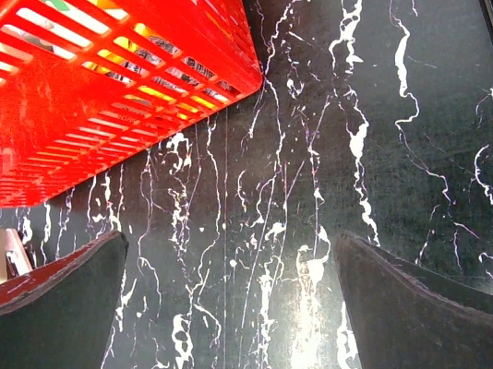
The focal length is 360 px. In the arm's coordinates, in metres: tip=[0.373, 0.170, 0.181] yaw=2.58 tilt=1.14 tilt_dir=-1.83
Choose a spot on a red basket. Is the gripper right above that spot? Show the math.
Red basket: at (70, 70)
Where the gripper would land: (348, 250)
Gap right in the image: about -0.124 m
Gap up in the image: about 0.116 m
Image right, in the arm's axes = (cos(yaw), sin(yaw)) = (cos(2.58), sin(2.58)) = (-0.846, 0.533)
Image up, in the arm's axes = (-sin(yaw), cos(yaw)) = (-0.533, -0.846)
Move = gap right * image right + gap up * image up = -0.124 * (-0.846, 0.533) + 0.116 * (-0.533, -0.846) = (0.043, -0.164) m
Goal = tip + move = (0.373, 0.170) + (0.043, -0.164) = (0.416, 0.006) m
Distance to move = sqrt(0.043^2 + (-0.164)^2) = 0.170 m
Lined up (within 0.02 m)? 0.170 >= 0.02, so no
